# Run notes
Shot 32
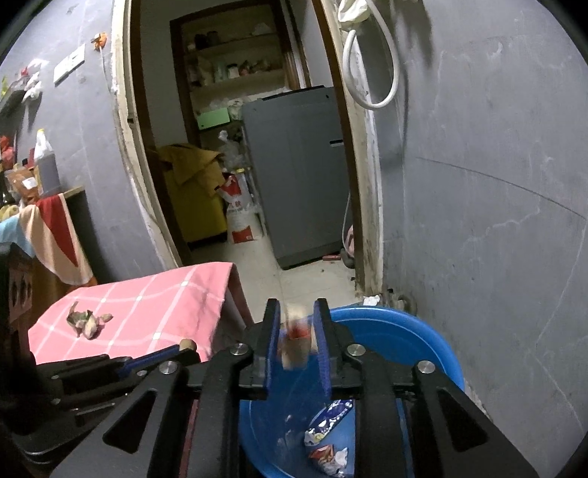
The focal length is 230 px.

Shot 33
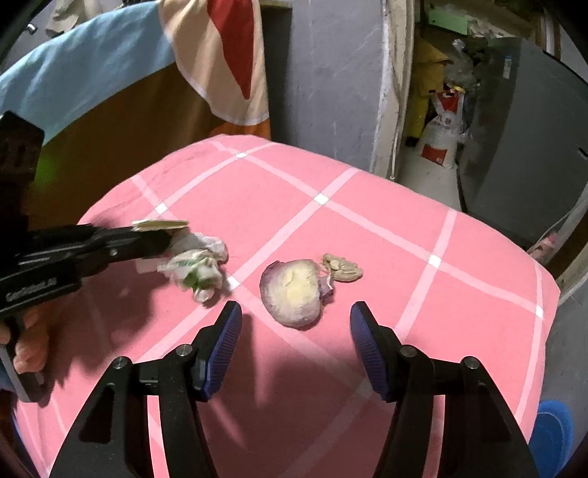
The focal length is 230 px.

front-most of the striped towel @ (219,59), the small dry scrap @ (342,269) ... the small dry scrap
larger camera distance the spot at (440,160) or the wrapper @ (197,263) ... the spot at (440,160)
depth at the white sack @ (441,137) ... 103.5 cm
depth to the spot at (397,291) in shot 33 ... 13.7 cm
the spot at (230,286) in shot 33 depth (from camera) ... 14.6 cm
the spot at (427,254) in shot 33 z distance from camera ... 15.2 cm
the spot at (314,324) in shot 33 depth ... 12.8 cm
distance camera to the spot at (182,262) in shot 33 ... 12.9 cm
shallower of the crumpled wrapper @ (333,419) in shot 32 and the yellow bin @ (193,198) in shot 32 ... the crumpled wrapper
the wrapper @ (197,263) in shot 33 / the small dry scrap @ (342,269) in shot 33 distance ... 9.0 cm
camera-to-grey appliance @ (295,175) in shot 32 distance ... 101.8 cm
